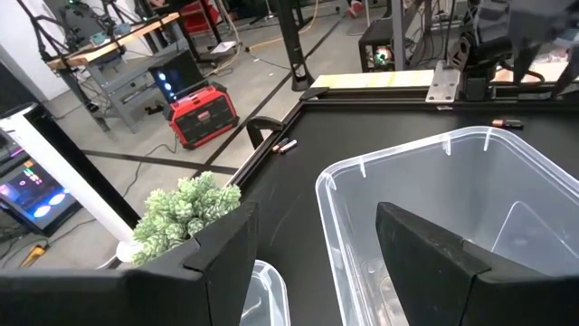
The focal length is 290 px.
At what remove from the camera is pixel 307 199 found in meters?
0.502

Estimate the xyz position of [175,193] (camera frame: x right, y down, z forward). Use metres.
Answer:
(-0.147, 0.035, 0.370)

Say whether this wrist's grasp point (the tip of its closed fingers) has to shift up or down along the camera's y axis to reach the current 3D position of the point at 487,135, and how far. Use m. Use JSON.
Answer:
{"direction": "up", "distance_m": 0.048}

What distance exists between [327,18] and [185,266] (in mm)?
5062

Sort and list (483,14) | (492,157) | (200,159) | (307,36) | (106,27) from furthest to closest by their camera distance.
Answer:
(307,36)
(106,27)
(200,159)
(483,14)
(492,157)

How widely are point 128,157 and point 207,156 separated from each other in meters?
0.939

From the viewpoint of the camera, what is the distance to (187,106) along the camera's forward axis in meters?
2.353

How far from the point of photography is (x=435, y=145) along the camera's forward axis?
0.292 meters

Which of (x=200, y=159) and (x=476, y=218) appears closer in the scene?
(x=476, y=218)

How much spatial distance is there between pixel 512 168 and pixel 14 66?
4.946m

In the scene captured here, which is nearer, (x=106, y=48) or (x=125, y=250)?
(x=125, y=250)

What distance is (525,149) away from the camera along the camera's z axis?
25.1cm

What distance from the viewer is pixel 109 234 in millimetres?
1936

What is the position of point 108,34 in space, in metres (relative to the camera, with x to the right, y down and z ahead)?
(-1.828, -1.295, 2.874)

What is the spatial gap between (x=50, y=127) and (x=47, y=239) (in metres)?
1.236

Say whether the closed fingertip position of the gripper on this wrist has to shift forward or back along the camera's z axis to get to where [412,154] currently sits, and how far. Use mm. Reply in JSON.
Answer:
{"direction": "forward", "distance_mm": 186}

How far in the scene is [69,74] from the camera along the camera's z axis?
9.489ft

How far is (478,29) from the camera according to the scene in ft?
1.523

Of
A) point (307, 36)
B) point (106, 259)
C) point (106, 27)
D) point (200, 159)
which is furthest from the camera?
point (307, 36)

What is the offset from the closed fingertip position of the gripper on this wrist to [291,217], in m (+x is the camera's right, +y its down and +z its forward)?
(-0.011, 0.066, 0.370)

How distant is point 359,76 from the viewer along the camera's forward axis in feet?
2.669

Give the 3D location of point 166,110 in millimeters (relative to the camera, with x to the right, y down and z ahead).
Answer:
(-1073, -463, 2478)

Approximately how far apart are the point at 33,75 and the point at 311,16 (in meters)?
3.866

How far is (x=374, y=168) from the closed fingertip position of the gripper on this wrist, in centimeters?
20.6

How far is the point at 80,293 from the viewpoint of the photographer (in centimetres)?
3.5

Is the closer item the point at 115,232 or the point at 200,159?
the point at 115,232

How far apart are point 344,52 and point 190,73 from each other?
5.605 feet
